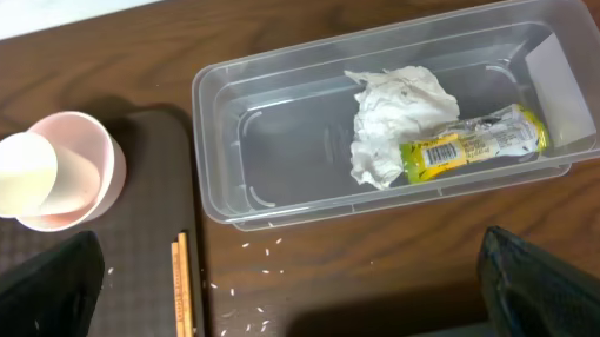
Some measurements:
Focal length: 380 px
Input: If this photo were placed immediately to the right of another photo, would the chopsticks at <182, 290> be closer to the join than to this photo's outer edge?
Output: yes
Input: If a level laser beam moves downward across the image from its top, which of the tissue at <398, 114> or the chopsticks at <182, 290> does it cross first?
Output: the tissue
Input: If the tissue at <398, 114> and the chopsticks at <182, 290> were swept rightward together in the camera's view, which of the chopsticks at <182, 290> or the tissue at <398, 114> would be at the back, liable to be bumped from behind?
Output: the chopsticks
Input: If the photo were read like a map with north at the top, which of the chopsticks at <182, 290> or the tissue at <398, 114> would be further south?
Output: the chopsticks
